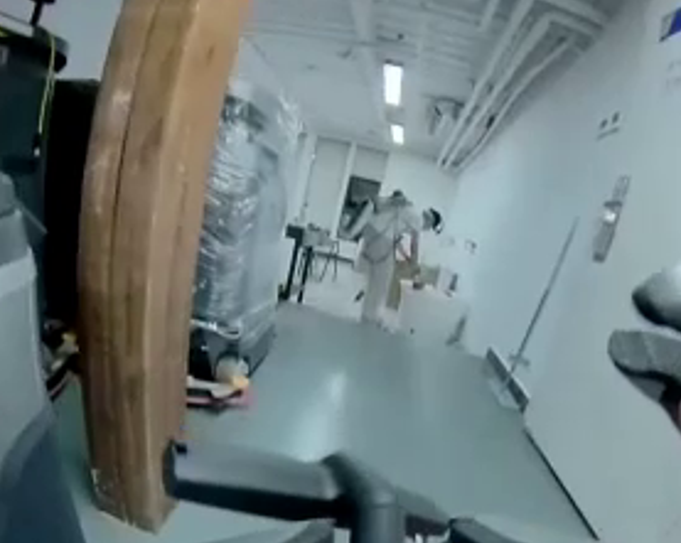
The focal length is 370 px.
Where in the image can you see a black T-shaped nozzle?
(323,490)

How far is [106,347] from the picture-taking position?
0.60m

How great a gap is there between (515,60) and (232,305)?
106.96 inches

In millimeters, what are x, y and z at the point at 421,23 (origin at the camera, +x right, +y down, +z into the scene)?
(559, -1936, 2662)

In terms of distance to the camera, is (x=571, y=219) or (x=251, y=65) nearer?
(x=571, y=219)

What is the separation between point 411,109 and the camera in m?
4.90

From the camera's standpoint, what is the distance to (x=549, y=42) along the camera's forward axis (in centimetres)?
219.9

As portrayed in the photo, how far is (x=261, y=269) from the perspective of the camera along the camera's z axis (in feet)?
4.51

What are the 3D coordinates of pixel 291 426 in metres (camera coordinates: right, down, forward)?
(-0.178, 0.519, 1.191)

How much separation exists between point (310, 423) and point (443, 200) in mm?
4551

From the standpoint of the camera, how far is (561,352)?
1386 millimetres

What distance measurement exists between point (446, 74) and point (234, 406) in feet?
12.29

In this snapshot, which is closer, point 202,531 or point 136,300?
point 136,300

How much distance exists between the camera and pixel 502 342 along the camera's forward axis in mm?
2209

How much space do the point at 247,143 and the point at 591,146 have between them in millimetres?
1567

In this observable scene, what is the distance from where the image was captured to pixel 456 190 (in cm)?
520.0

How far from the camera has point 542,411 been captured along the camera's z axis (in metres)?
1.39

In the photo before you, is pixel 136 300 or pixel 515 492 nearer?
pixel 136 300
